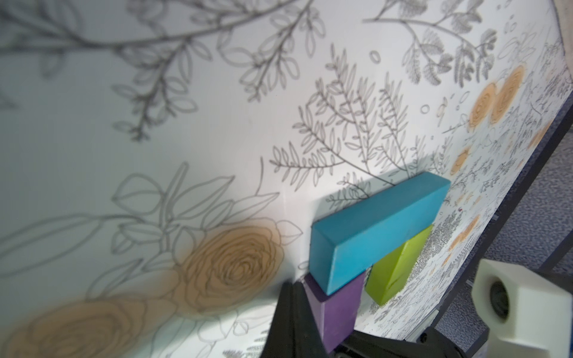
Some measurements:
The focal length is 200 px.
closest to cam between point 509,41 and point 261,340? Point 261,340.
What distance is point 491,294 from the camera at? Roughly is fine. 11 centimeters.
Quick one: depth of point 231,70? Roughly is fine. 5 centimeters.
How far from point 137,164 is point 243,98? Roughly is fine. 3 centimeters.
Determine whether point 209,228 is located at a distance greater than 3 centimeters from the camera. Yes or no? Yes.
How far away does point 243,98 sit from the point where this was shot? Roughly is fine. 5 centimeters.
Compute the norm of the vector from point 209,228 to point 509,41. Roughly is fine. 18 centimeters.
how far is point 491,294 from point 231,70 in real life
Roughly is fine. 17 centimeters.
